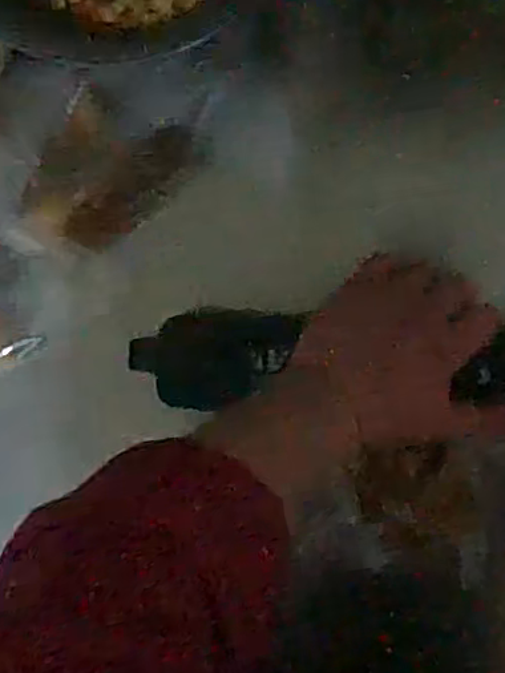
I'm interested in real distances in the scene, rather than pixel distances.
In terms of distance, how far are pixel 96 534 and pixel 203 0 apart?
35.3 cm

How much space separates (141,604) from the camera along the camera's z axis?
13.96 inches

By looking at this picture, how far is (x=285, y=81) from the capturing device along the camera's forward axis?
52.0 cm

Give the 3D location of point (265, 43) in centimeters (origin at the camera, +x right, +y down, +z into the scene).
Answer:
(0.9, -20.7, 51.0)

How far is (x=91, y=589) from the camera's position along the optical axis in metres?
0.34

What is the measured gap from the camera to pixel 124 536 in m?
0.35

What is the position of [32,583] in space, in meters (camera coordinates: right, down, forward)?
(-0.088, 0.099, 0.321)

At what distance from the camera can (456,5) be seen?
0.49m

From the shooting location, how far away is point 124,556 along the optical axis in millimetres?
354

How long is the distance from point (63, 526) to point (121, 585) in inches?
1.65

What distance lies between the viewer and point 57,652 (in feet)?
1.07

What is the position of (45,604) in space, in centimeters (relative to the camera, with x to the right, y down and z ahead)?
(-8.3, 10.9, 32.5)

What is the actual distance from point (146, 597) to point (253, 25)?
371 millimetres

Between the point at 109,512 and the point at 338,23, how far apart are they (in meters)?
0.36

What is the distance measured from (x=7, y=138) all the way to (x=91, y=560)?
12.21 inches

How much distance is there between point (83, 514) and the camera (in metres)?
0.34

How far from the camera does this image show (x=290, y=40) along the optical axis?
51.0 cm

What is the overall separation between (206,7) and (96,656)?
399 mm
